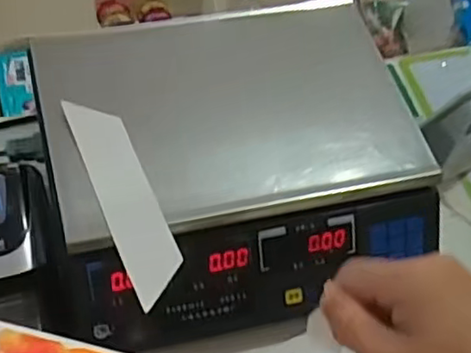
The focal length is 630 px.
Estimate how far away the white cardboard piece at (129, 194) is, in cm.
53.9
